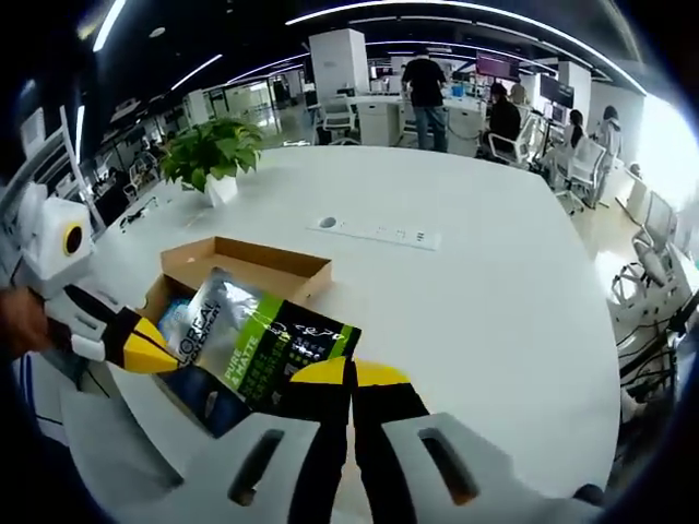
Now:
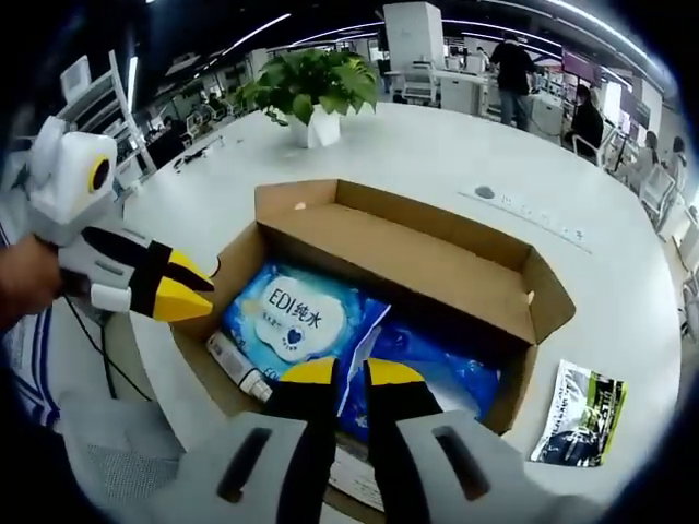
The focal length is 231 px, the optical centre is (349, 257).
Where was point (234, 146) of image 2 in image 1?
[165, 206]
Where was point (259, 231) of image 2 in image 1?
[165, 279]
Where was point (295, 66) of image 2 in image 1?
[189, 145]
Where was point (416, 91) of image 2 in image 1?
[336, 121]
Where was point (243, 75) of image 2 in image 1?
[181, 118]
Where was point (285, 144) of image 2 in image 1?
[200, 203]
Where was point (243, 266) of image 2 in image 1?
[160, 301]
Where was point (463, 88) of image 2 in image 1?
[380, 111]
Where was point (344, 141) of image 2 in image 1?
[240, 195]
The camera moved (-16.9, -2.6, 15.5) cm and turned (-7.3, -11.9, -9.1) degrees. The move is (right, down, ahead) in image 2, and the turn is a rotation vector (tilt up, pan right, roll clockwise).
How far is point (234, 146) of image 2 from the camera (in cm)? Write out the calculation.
Same point in image 1: (165, 206)
Lens distortion: too large to triangulate
Estimated depth ≈ 79.6 cm
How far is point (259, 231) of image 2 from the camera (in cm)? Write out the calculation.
Same point in image 1: (165, 279)
Lens distortion: too large to triangulate
Estimated depth ≈ 24.9 cm
